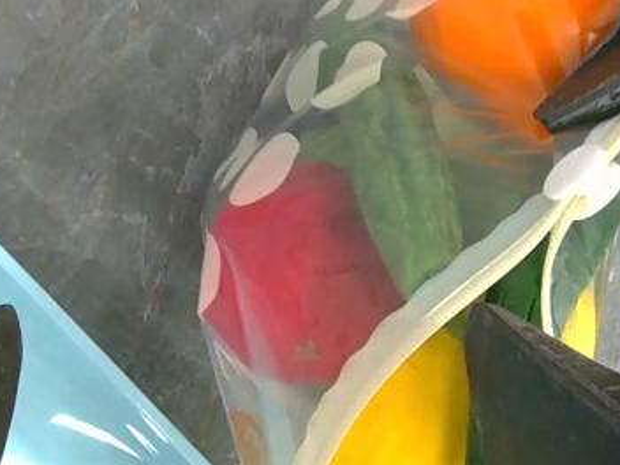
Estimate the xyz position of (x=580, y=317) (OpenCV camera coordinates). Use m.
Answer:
(0.069, 0.022, 0.202)

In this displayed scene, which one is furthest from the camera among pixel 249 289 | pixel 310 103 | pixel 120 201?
pixel 120 201

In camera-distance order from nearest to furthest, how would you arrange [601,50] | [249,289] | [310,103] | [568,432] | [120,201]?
[568,432]
[601,50]
[249,289]
[310,103]
[120,201]

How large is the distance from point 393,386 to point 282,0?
280mm

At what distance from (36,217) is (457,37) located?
9.32 inches

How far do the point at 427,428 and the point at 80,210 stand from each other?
0.245m

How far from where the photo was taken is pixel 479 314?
0.474 feet

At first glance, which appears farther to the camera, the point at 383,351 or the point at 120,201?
the point at 120,201

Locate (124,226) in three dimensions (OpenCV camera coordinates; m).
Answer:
(-0.095, -0.003, 0.383)

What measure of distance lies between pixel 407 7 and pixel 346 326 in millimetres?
118

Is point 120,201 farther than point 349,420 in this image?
Yes

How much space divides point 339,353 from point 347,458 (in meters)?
0.026

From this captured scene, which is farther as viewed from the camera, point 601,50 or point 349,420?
point 601,50

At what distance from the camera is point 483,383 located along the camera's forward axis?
0.460 ft

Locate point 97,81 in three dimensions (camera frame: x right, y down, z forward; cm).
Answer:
(-11.1, -7.9, 39.0)

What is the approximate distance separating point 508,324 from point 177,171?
0.283 meters

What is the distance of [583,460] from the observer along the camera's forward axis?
0.328ft

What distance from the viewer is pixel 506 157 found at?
0.199 m

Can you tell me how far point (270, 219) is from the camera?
0.767 ft

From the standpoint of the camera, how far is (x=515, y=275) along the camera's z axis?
180mm

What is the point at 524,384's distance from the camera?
120 millimetres

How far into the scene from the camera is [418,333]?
169 millimetres

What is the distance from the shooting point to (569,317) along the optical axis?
7.70 inches
